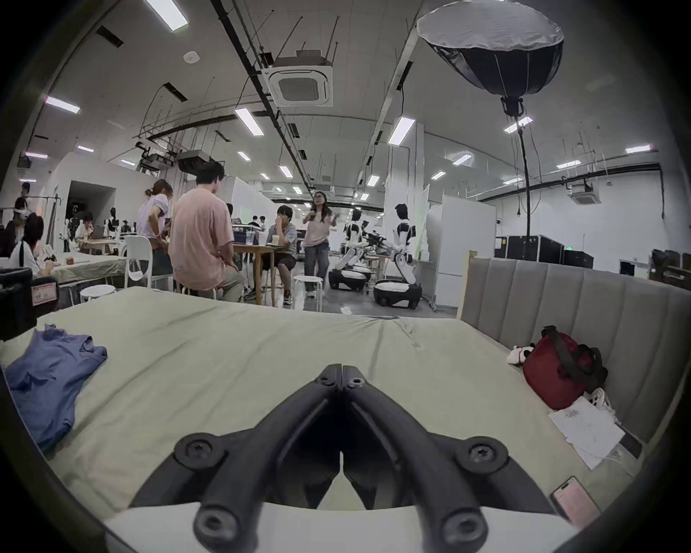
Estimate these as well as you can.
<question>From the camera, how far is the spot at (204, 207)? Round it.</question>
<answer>around 1.10 m</answer>
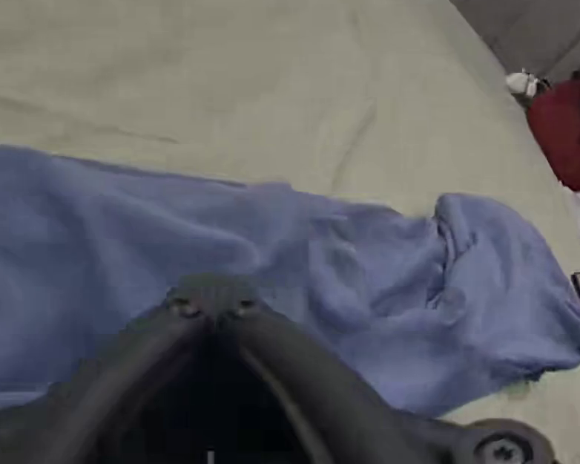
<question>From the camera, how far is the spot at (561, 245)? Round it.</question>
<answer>around 0.55 m</answer>
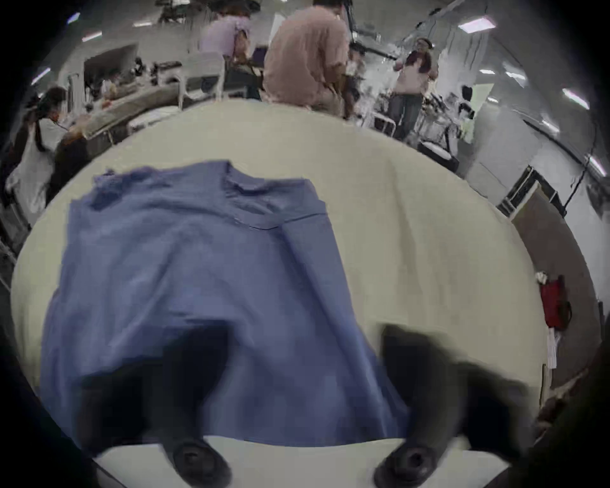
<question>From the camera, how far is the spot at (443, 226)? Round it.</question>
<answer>around 0.29 m</answer>
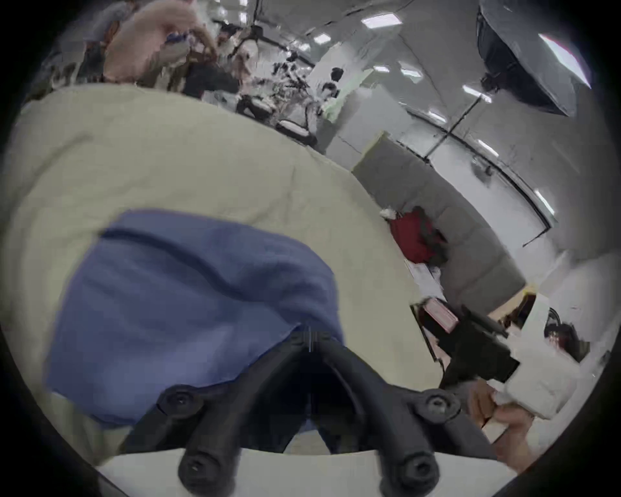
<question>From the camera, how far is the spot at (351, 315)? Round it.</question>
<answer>around 0.25 m</answer>
